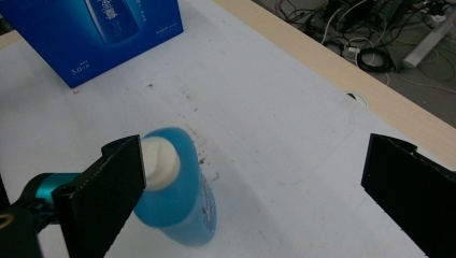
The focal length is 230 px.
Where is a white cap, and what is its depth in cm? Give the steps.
Location: (160, 157)
Edges: (159, 138), (164, 187)
Apparent size = sqrt((164 - 159)^2 + (187 - 138)^2) = 49 px
Physical size ≈ 3.1 cm
Depth = focal length * physical size / apparent size = 230 * 3.1 / 49 = 14.6 cm
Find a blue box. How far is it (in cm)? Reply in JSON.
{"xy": [86, 34], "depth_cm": 37.7}
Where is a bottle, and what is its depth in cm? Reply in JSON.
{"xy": [174, 208], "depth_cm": 15.8}
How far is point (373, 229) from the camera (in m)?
0.29
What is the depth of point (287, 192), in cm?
31.6
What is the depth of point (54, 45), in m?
0.36
